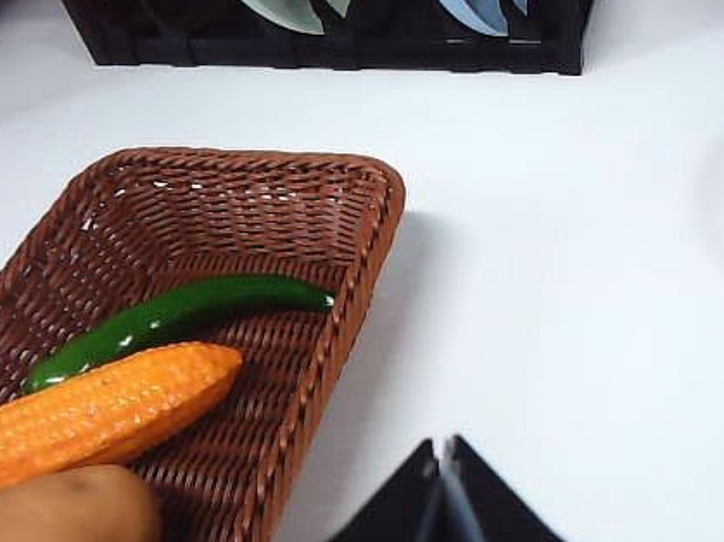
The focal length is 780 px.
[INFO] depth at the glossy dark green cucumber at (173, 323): 0.40 m
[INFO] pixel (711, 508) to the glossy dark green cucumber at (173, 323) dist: 0.27 m
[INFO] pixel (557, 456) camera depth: 0.35 m
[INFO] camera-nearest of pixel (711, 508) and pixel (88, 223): Pixel (711, 508)
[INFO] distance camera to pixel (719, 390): 0.35 m
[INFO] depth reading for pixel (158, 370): 0.36 m
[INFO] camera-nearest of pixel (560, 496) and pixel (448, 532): Pixel (448, 532)
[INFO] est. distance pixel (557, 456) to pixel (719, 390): 0.08 m
